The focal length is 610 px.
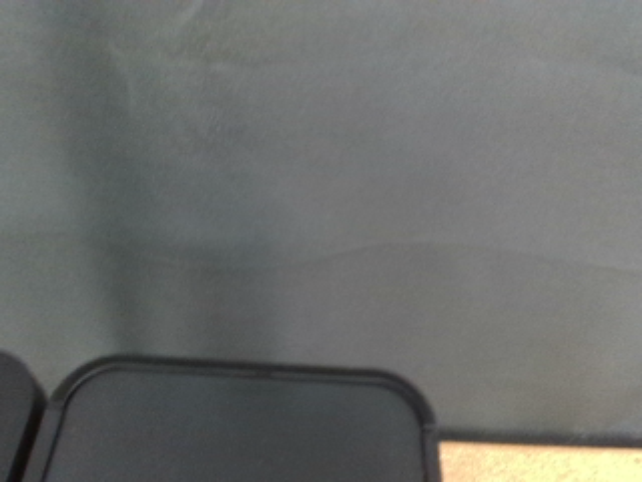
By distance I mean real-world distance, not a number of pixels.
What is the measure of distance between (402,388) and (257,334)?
0.222m

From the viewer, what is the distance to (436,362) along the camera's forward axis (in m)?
0.461

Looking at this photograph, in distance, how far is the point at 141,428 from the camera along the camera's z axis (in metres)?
0.184

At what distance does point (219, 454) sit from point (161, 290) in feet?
0.703

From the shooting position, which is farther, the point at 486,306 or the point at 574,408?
the point at 574,408

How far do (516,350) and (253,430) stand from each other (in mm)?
309

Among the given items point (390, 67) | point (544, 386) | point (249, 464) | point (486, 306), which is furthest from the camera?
point (544, 386)

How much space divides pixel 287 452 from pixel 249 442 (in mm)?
12

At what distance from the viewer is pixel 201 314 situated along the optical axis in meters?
0.393

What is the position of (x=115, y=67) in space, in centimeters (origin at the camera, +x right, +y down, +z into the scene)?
(-9.7, -7.8, 28.0)

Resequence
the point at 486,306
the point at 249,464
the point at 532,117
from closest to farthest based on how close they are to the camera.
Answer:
1. the point at 249,464
2. the point at 532,117
3. the point at 486,306

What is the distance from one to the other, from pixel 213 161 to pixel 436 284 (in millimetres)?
174

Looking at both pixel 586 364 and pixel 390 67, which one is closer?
pixel 390 67

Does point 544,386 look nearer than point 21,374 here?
No

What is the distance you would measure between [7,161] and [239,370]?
0.209 meters

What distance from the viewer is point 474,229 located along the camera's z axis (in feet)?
1.232

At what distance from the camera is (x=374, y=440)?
0.616 ft

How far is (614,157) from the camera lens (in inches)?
13.30

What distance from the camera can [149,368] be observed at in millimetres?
196

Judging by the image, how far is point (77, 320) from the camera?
16.16 inches

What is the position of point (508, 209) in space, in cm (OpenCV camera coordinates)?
(10.5, -1.8, 36.4)

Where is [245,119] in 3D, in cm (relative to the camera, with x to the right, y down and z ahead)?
(-4.1, -5.8, 29.5)

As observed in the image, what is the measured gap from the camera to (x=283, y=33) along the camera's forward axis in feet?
0.883
